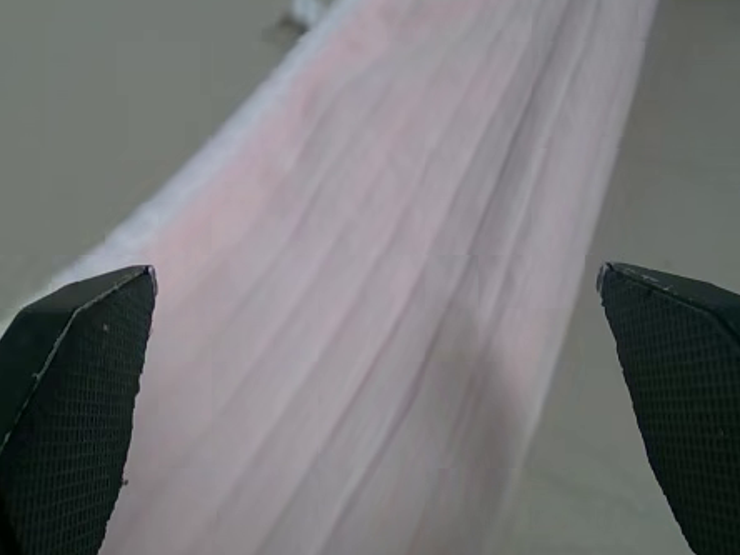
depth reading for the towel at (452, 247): 0.171 metres.
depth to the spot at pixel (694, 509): 0.082 metres.
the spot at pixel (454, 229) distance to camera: 0.175 metres.
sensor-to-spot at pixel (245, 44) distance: 0.244 metres.
